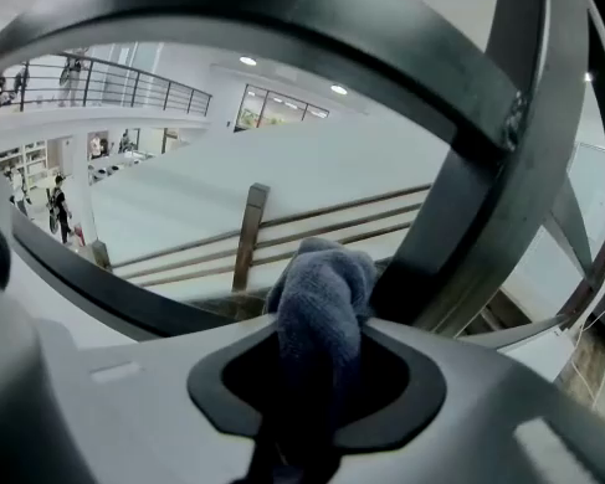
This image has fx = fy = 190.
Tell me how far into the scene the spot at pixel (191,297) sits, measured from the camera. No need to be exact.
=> Around 209 cm.
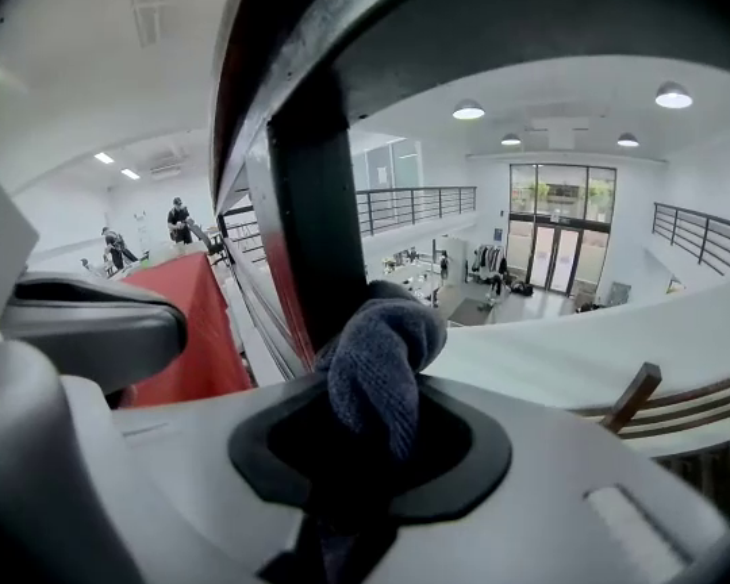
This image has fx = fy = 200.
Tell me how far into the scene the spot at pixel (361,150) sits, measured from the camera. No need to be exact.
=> Around 538 cm.
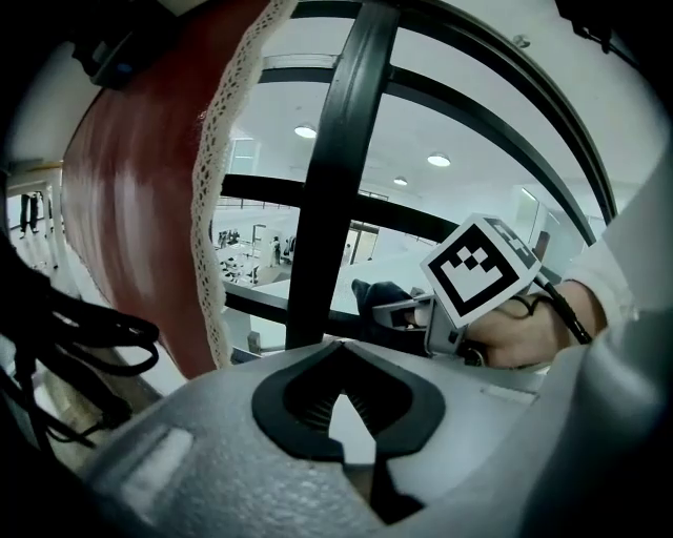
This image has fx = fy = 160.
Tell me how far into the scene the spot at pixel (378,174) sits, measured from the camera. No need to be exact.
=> Around 645 cm.
